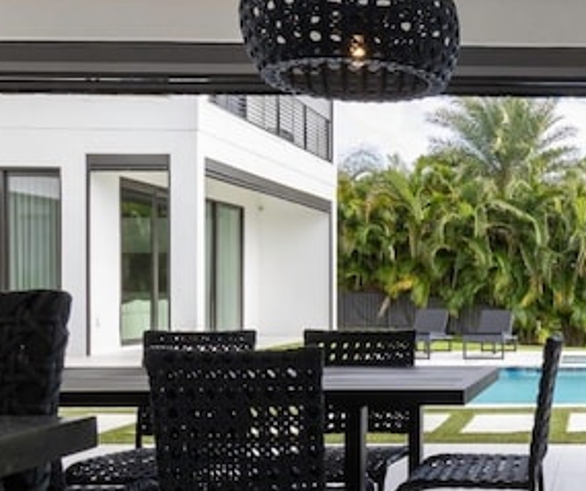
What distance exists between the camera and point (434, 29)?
2711mm

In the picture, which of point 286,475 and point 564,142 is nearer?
point 286,475

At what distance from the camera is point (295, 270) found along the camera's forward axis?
14996 mm

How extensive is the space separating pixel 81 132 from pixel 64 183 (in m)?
0.61

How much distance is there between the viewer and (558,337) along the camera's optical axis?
2598mm

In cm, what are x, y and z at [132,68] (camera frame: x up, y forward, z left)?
(112, 552, 100)

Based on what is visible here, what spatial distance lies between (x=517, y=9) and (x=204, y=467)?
3.93m

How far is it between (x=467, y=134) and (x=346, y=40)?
16.2 m

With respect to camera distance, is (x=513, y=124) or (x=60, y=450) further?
(x=513, y=124)

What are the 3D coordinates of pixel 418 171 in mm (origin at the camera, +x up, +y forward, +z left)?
(1379, 15406, -2359)

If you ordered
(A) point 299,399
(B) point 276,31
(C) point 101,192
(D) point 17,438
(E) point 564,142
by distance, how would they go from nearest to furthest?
(D) point 17,438 → (A) point 299,399 → (B) point 276,31 → (C) point 101,192 → (E) point 564,142

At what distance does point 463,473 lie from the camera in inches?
105

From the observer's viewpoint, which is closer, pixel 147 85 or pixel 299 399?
pixel 299 399

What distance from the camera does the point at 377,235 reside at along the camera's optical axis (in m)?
15.1

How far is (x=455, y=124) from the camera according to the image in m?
18.4

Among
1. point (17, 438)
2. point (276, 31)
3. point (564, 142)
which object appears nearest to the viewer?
point (17, 438)

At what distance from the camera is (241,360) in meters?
2.24

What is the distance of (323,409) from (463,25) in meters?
3.59

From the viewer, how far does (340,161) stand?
63.9ft

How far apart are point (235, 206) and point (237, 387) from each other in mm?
12174

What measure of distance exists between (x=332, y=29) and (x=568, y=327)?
12.6m

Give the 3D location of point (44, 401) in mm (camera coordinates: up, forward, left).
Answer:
(-248, 1362, 388)

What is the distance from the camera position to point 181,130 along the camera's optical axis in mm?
9865
